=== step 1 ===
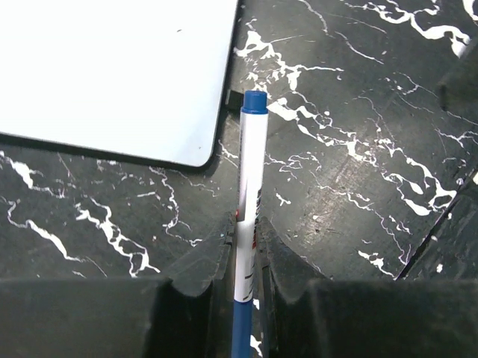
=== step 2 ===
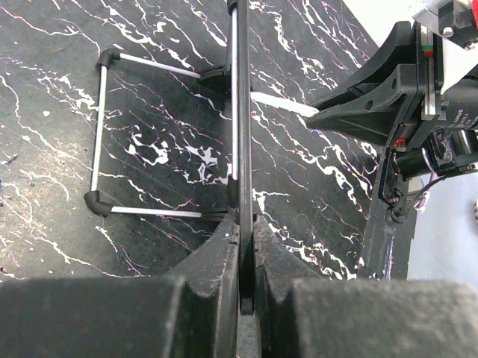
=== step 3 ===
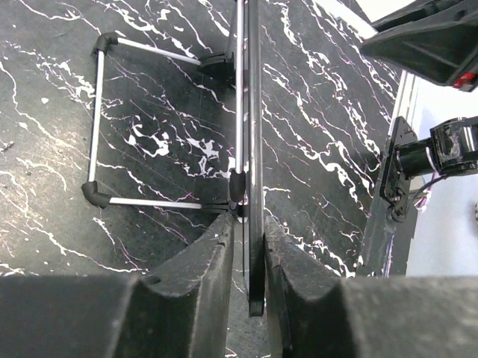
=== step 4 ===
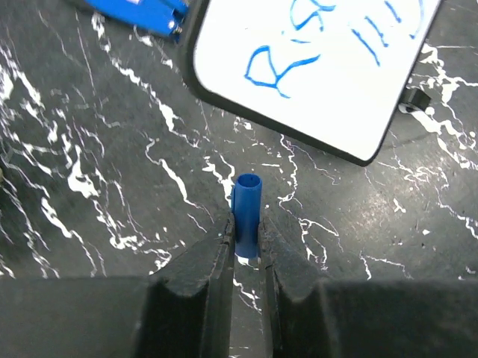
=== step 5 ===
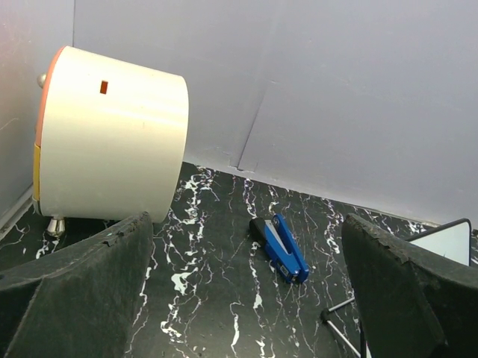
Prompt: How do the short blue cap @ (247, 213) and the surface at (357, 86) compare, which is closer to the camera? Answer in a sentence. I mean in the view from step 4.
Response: It looks like the short blue cap @ (247, 213) is nearer.

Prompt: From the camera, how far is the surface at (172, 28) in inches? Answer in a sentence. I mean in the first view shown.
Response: It's 8.8 inches away.

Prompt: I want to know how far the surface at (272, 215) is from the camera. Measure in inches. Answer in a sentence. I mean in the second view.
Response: It's about 15.2 inches away.

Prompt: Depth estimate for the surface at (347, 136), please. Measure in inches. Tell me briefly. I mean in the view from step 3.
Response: 19.9 inches from the camera.

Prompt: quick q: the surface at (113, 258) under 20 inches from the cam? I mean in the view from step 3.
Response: Yep

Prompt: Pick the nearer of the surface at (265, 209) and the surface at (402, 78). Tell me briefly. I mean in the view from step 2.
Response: The surface at (402, 78), I think.

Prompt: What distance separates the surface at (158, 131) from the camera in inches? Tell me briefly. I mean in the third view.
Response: Approximately 12.5 inches.

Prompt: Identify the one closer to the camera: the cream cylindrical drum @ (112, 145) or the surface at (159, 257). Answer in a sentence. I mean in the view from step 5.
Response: The cream cylindrical drum @ (112, 145) is closest.

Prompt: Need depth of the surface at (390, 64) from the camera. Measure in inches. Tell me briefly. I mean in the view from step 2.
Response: About 9.6 inches.

